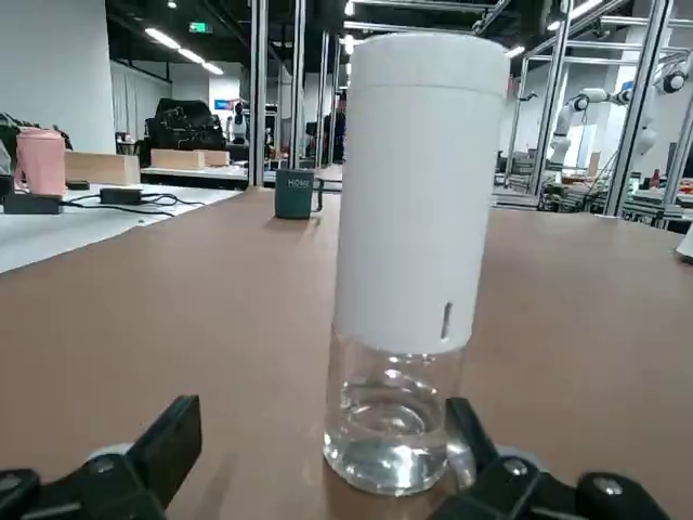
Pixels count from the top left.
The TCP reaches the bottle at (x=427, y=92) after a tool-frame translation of 3.4 centimetres to the right, 10.9 centimetres up and 0.5 centimetres back.
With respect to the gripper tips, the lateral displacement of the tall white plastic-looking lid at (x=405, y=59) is 2.7 centimetres to the right.
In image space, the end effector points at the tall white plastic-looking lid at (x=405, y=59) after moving up.
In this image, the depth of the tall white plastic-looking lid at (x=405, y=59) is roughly 13.5 centimetres.
